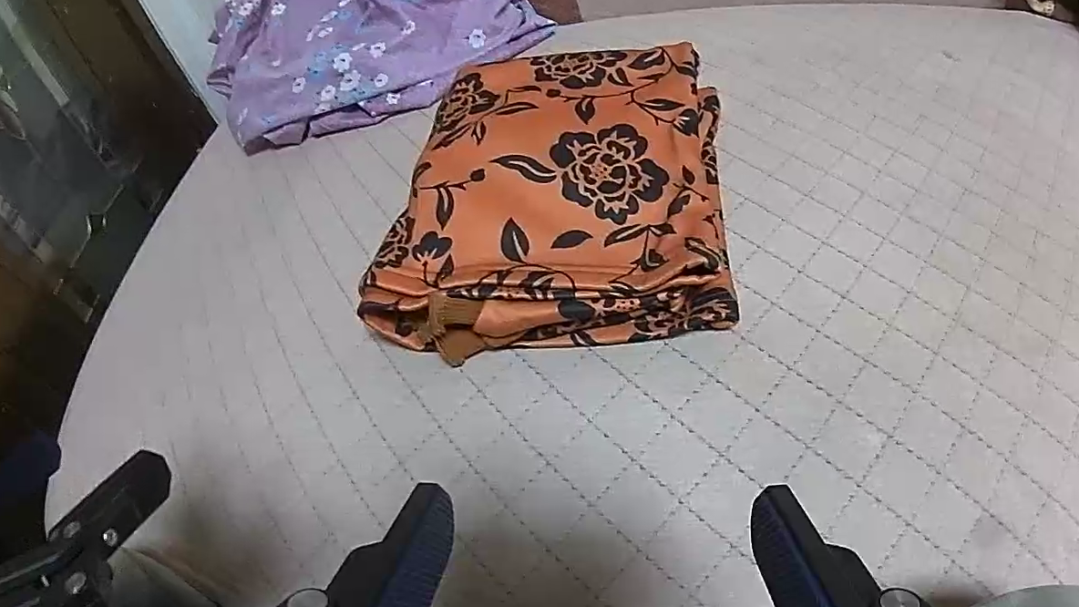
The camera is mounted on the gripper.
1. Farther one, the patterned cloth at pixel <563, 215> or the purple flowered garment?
purple flowered garment
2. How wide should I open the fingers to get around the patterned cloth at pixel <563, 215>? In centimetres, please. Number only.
22.9
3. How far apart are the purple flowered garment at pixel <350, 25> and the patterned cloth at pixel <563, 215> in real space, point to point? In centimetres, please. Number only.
44.3
